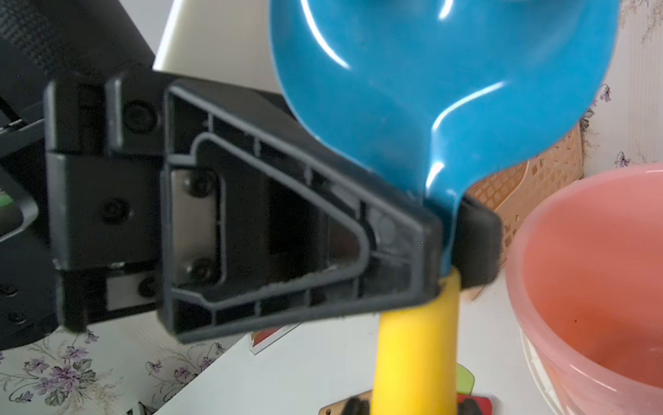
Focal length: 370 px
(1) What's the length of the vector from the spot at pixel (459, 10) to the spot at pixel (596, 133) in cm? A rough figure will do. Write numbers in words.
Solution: sixty-three centimetres
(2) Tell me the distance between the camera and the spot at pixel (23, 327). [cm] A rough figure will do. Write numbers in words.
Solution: nineteen centimetres
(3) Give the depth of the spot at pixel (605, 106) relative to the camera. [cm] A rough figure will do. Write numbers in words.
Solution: fifty centimetres
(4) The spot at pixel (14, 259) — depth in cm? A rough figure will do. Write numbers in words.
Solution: eighteen centimetres
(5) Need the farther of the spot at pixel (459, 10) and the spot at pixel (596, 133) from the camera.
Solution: the spot at pixel (596, 133)
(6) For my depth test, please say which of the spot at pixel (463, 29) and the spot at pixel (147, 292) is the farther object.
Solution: the spot at pixel (147, 292)
